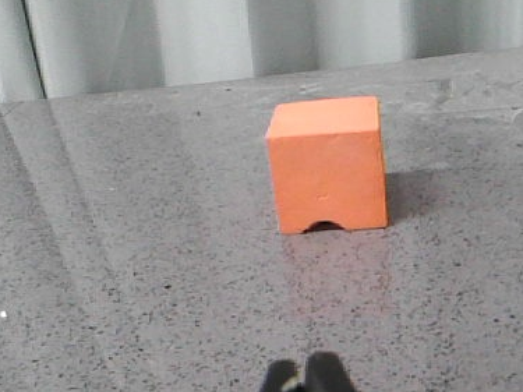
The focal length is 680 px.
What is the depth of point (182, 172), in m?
0.502
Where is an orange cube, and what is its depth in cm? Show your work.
Location: (325, 145)
Opposite edges: (272, 170), (382, 160)
Size in pixels = √((382 − 272)² + (170 − 160)²) = 110 px
Real size ≈ 5.9 cm
Depth = focal length × real size ÷ size in pixels = 680 × 5.9 ÷ 110 = 36.5 cm
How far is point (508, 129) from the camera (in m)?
0.501
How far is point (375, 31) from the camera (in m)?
0.712
